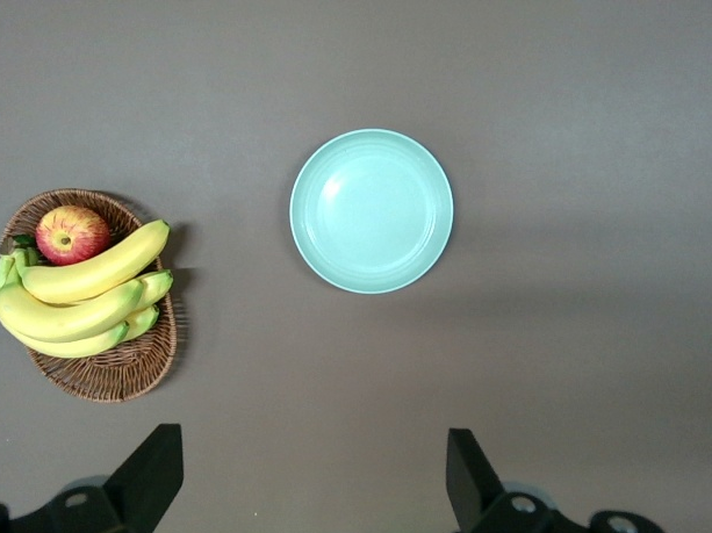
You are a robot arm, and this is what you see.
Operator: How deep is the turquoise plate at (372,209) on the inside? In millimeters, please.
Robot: 17 mm
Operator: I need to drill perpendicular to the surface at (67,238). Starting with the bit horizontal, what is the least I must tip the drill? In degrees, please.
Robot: 82 degrees
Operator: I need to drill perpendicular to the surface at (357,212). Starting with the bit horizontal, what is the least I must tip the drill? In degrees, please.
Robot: 89 degrees
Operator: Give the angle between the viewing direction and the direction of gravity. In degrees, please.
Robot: 10 degrees
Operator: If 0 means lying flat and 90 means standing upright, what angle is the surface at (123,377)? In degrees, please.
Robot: 29 degrees
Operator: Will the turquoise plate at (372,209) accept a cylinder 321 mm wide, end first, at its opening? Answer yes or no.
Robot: no
